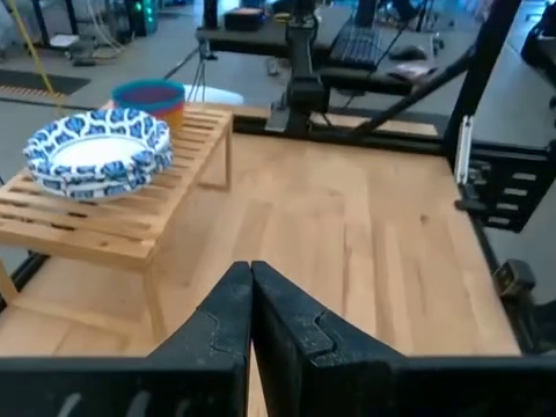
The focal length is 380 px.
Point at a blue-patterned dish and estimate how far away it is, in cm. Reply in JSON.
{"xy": [97, 152], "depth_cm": 52.7}
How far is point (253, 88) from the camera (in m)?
2.905
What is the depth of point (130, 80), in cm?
339.2
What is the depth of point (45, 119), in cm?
282.4
